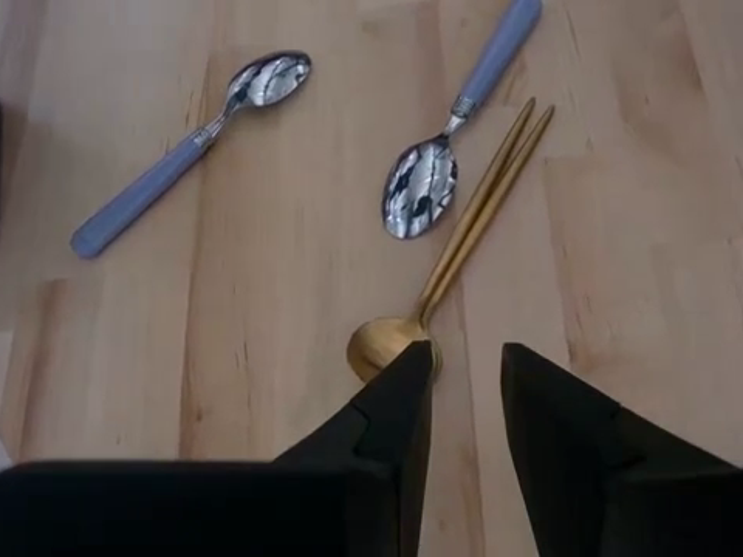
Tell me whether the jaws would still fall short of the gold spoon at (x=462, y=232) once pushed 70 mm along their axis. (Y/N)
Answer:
Y
